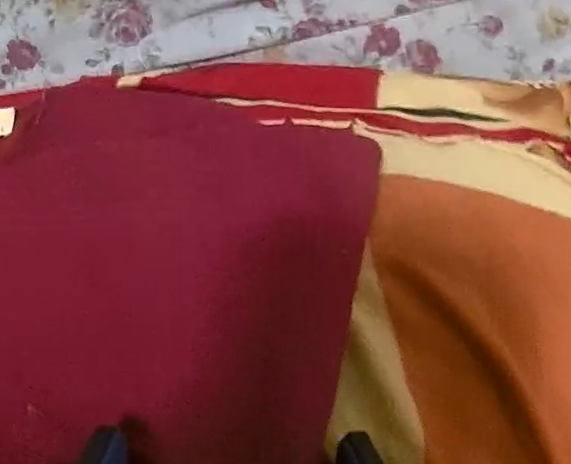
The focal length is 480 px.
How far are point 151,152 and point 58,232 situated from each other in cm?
5.0

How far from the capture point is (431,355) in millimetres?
143

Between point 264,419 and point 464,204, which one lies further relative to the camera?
point 464,204

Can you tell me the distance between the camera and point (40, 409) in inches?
4.68

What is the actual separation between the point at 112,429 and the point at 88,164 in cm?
11.7

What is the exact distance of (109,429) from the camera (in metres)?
0.101

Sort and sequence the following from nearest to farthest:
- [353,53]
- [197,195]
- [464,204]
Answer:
[197,195]
[464,204]
[353,53]

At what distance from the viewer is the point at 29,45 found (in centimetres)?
26.6

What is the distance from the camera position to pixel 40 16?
0.832ft

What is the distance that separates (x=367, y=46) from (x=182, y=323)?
0.711ft

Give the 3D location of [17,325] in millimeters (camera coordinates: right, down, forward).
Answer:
(-85, 28, 133)

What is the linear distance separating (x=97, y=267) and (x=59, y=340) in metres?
0.027

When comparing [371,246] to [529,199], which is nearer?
[371,246]

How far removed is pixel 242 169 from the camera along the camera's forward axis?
0.561 feet

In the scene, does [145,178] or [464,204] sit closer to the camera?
[145,178]

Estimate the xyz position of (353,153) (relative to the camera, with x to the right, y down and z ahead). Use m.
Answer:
(0.027, -0.031, 0.186)

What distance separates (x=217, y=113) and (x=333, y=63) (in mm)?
95

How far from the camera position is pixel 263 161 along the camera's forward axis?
174mm

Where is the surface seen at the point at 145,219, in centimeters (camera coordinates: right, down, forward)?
(-4.6, -0.5, 15.5)

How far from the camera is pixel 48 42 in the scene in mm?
266

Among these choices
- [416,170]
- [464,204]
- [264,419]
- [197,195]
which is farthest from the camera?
[416,170]

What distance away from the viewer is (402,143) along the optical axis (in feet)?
0.777

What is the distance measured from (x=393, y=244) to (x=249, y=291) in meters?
0.067
